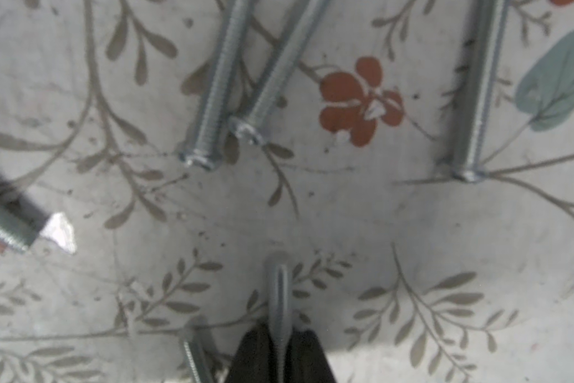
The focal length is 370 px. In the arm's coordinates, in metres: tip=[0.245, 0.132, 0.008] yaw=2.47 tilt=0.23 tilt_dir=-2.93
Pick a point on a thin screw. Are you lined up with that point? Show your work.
Thin screw: at (247, 122)
Where the gripper would land: (286, 350)
Gap right in the picture ≈ -0.008 m
Gap up in the picture ≈ 0.057 m
Picture right, in the arm's axes = (cos(yaw), sin(yaw)) = (cos(2.47), sin(2.47)) = (-0.783, 0.622)
Picture up, in the arm's axes = (-sin(yaw), cos(yaw)) = (-0.622, -0.783)
Move = gap right * picture right + gap up * picture up = -0.008 * (-0.783, 0.622) + 0.057 * (-0.622, -0.783) = (-0.029, -0.050) m
Target = tip + move = (0.245, 0.132) + (-0.029, -0.050) = (0.216, 0.082) m
Distance to move = sqrt((-0.029)^2 + (-0.050)^2) = 0.058 m
Lined up (within 0.02 m)? 0.058 >= 0.02, so no
